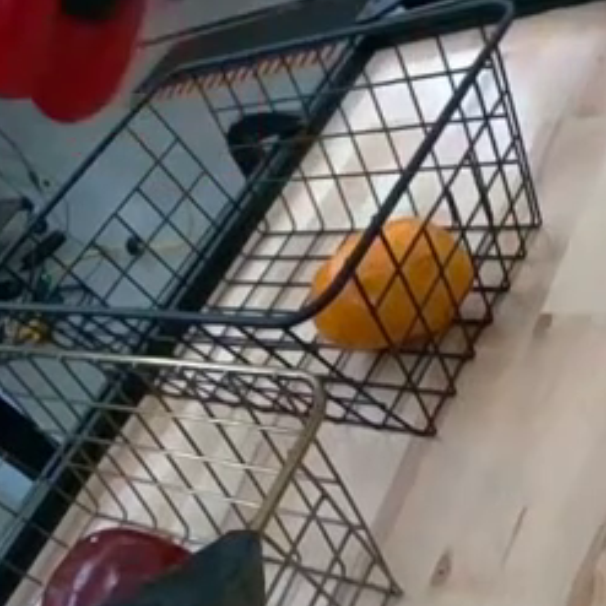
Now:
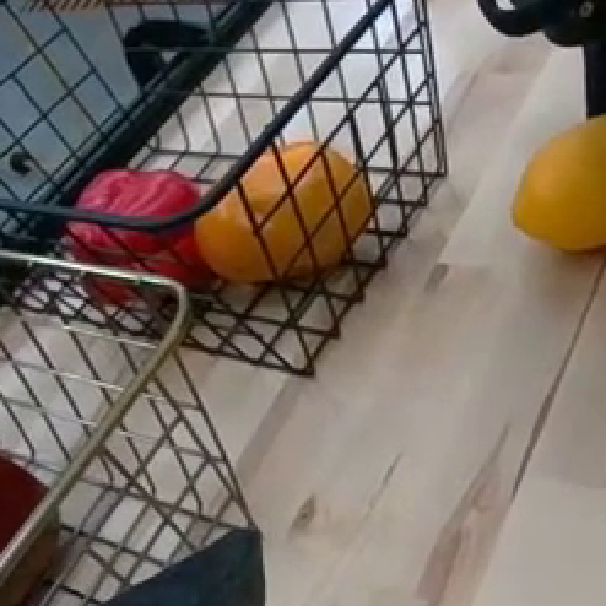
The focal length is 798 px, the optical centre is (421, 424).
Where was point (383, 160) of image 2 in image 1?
[480, 221]
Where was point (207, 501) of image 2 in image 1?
[350, 565]
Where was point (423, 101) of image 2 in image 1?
[511, 160]
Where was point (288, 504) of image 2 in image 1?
[425, 561]
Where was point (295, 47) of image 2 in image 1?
[386, 127]
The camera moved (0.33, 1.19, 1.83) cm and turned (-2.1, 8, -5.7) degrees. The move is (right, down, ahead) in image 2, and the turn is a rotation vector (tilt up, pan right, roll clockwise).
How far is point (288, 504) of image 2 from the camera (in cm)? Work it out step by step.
Same point in image 1: (425, 561)
Lens distortion: small
Without the rotation = (425, 561) rotated by (2.1, -8, 5.7) degrees = (301, 526)
Shift in y = 526 - 504 = 22 px
Pixels from centre = 526 - 424 = 102 px
Depth = (focal length · move down - pixels from centre · move ahead) / shift = (798 · 1.19 - 102 · 1.83) / 22 = (949.62 - 186.66) / 22 = 762.96 / 22 = 34.7 cm
